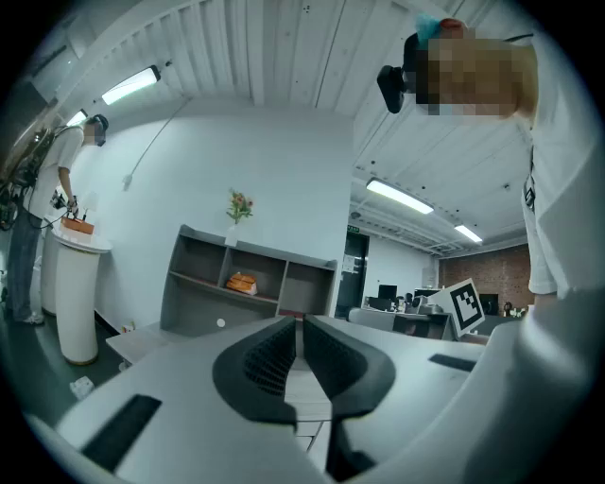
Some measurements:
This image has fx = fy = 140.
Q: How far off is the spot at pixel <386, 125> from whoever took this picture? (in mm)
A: 1247 millimeters.
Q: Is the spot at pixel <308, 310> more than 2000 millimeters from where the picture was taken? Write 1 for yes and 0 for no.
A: 0
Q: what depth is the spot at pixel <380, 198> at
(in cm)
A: 252.8 centimeters.
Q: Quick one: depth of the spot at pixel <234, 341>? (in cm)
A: 6.4 centimeters.
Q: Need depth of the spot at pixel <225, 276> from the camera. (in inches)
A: 27.3 inches.
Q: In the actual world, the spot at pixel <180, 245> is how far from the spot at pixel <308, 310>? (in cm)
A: 83.6 centimeters.
